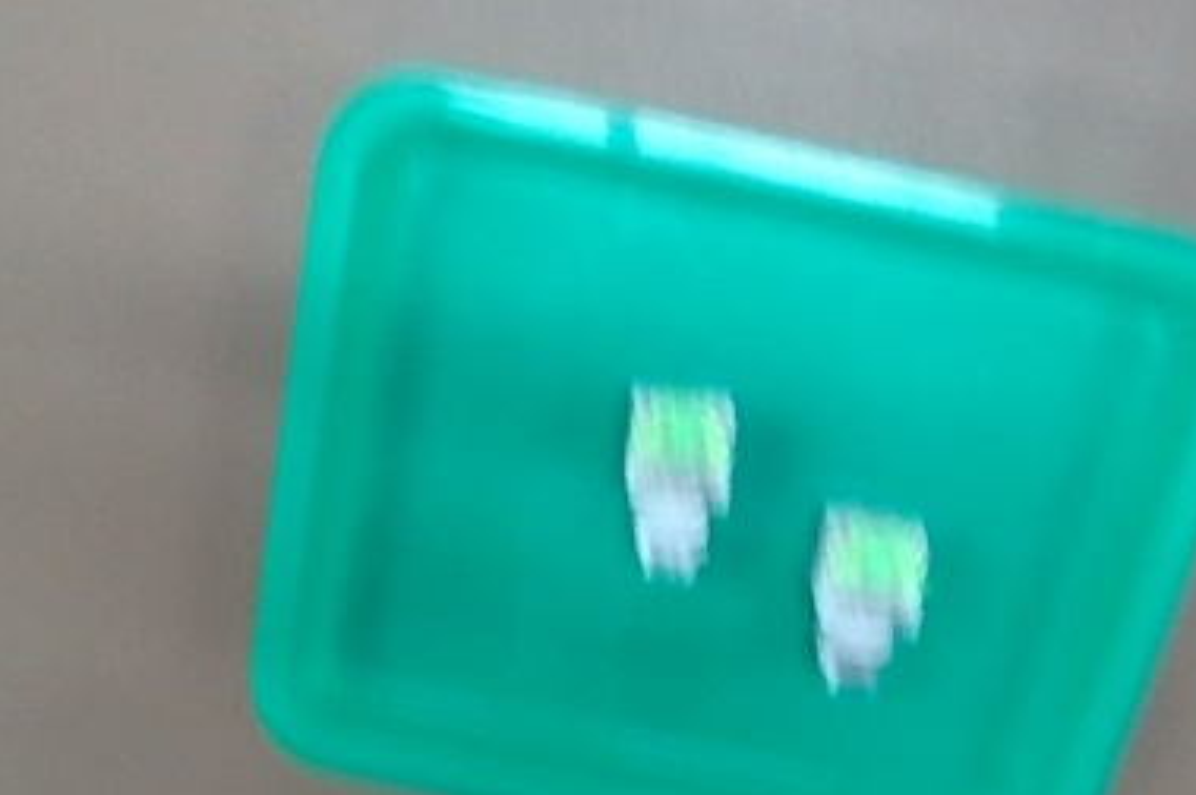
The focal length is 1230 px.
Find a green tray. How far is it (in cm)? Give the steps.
Location: (1030, 376)
Edge pixels: (288, 398), (1178, 595)
Size in the image = √((1178 - 288)² + (595 - 398)²) = 912 px
True size ≈ 33.2 cm
Depth = focal length × true size / size in the image = 1230 × 33.2 / 912 = 44.8 cm
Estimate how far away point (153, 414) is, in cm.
47.5
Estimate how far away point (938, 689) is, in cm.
49.1
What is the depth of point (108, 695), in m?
0.52
